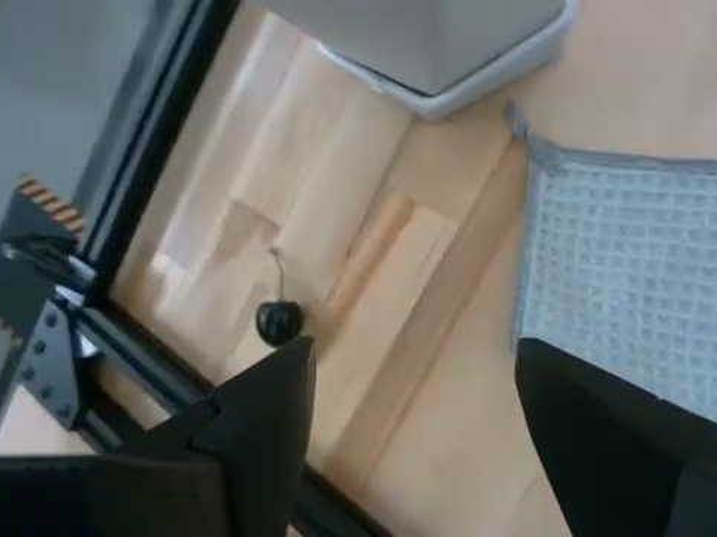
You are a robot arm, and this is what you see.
pixel (262, 463) or the dark cherry at pixel (281, 322) farther away: the dark cherry at pixel (281, 322)
pixel (589, 124) distance to camera: 22.8 cm
pixel (76, 425) distance from viewpoint: 30.1 cm
pixel (516, 251) camera range: 23.8 cm
depth to pixel (671, 93): 21.4 cm
pixel (121, 258) distance from viewpoint: 31.4 cm
point-to-point distance the dark cherry at pixel (281, 322)–pixel (262, 463): 19.5 cm
